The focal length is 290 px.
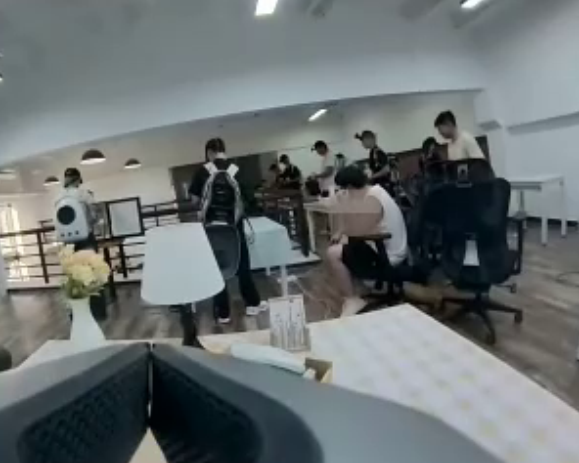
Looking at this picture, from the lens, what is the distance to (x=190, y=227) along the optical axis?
0.709m

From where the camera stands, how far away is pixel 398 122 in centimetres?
565.7

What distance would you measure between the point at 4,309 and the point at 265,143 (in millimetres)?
4825

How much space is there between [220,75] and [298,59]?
110.2 centimetres

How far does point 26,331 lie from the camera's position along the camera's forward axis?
2112 millimetres

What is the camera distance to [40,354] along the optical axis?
662 millimetres

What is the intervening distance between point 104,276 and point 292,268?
3.507m

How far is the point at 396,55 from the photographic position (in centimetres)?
419.1

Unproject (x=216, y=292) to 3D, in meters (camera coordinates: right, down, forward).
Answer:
(-0.166, 0.147, 0.694)

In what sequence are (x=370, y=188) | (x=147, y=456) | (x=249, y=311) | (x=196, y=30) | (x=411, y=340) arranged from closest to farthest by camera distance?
1. (x=147, y=456)
2. (x=411, y=340)
3. (x=370, y=188)
4. (x=249, y=311)
5. (x=196, y=30)

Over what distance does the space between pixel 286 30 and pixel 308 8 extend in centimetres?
42.7

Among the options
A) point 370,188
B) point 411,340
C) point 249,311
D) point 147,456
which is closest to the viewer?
point 147,456

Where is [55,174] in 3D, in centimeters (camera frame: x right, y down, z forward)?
(-383.1, -94.8, 383.3)

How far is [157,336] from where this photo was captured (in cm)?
226.7

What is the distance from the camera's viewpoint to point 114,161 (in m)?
4.291

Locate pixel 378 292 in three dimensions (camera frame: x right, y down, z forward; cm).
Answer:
(76.6, 50.7, 269.1)

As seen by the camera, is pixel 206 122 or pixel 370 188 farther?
pixel 206 122

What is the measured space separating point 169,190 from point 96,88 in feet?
6.744

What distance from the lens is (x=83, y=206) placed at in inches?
83.12

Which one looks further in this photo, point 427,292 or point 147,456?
point 427,292

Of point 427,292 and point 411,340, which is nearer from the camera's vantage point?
point 411,340

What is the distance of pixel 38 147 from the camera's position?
9.784 ft

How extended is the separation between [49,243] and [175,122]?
2.852 metres
